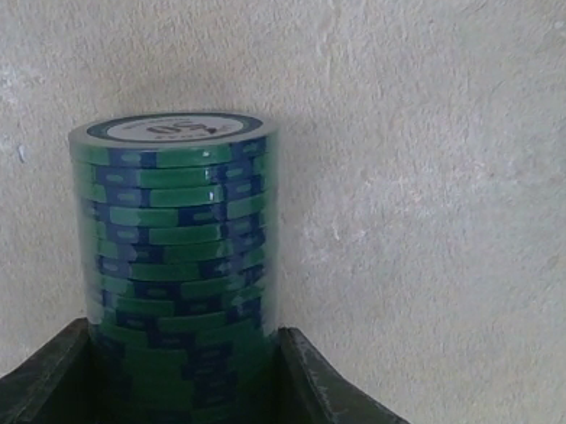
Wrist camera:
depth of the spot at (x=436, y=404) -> 6.8 inches.
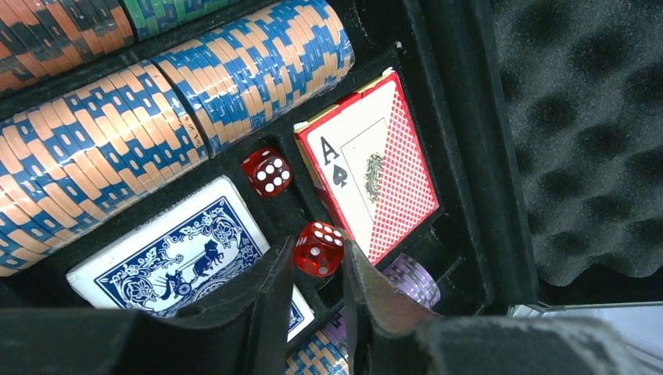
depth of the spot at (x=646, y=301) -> 8.9 inches.
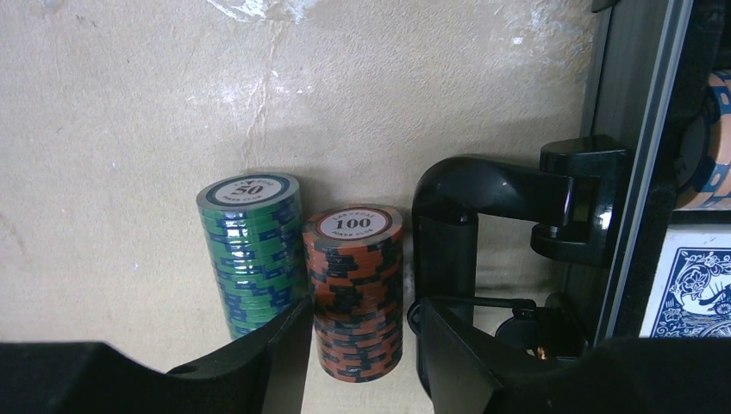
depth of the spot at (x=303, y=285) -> 6.2 inches.
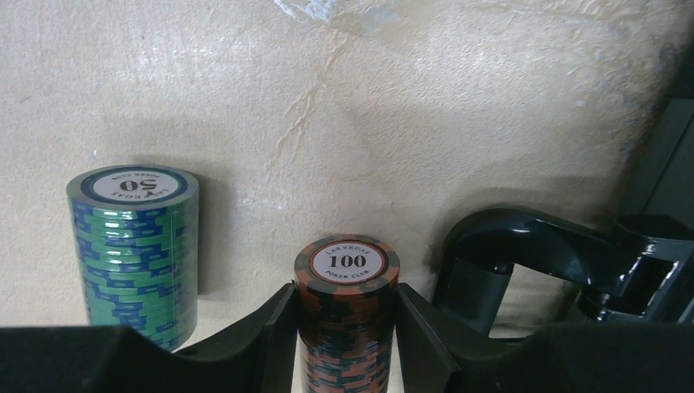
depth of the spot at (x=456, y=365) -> 2.4 inches.
